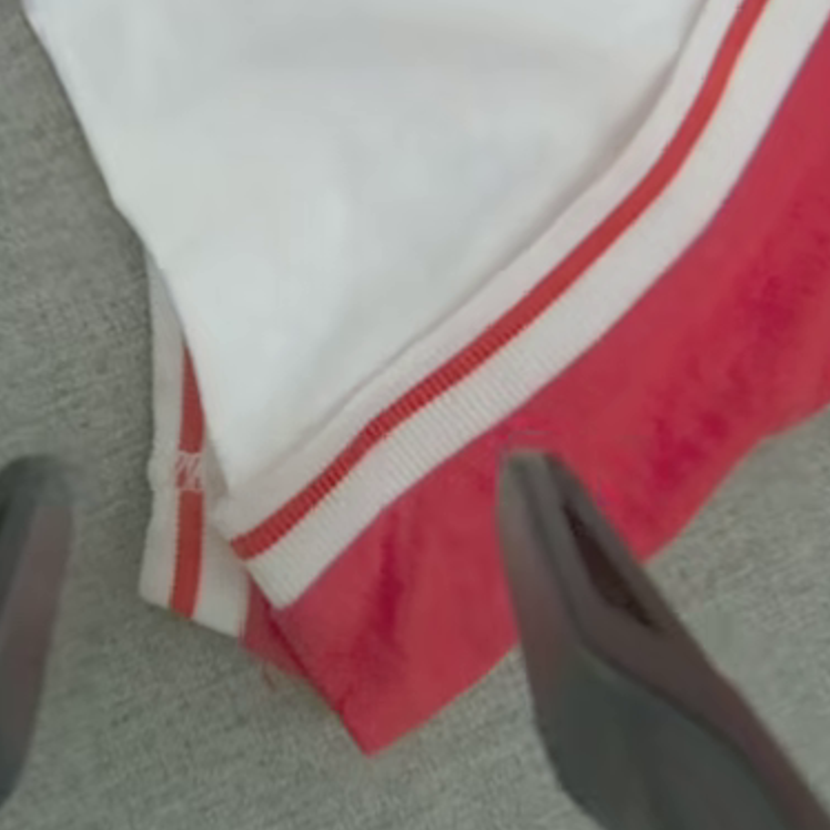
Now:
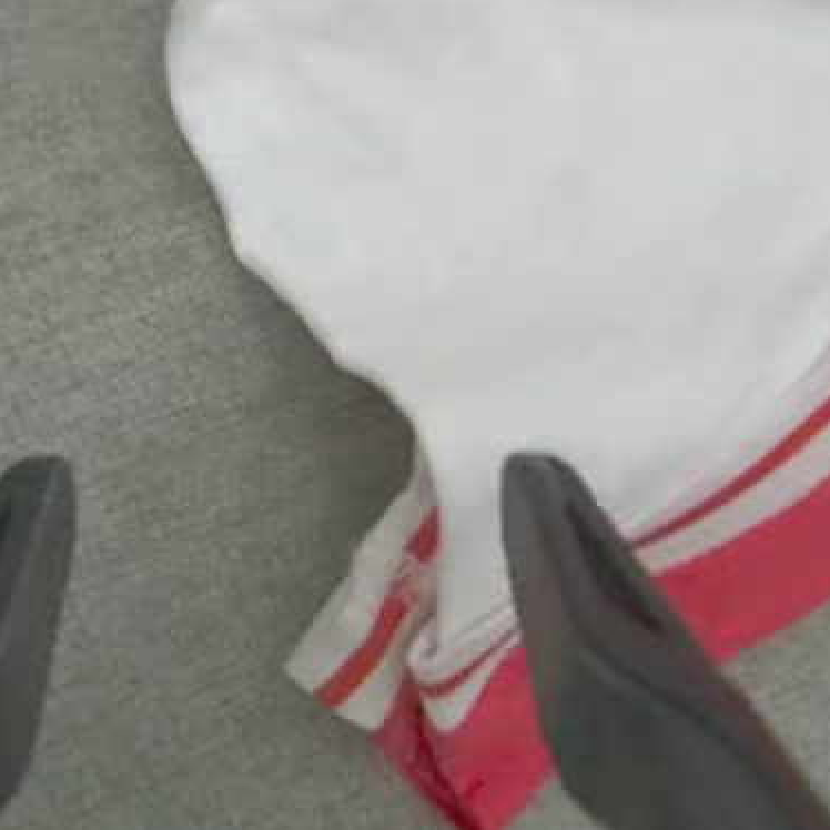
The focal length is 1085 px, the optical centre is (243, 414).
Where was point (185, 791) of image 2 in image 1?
out of view
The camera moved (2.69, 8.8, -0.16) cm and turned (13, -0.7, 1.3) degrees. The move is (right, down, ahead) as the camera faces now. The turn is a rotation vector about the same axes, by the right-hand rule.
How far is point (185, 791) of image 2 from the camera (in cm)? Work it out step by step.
In image 1: out of view, so can't triangulate
Depth ≈ 15.5 cm
